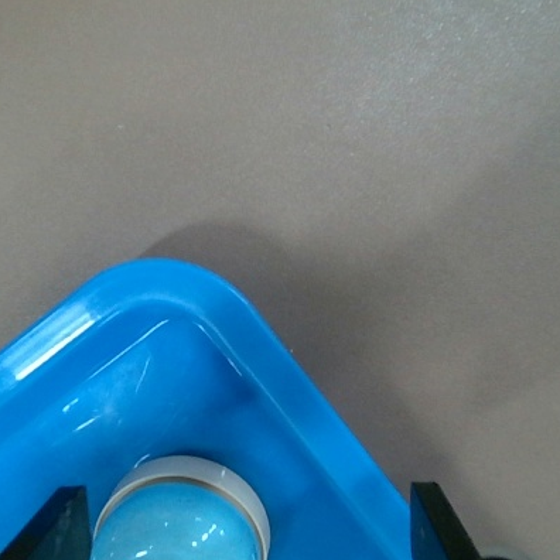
displacement to the blue tray at (154, 364), fingertip origin, gripper axes
Left 3.6cm, up 3.0cm, forward 4.0cm

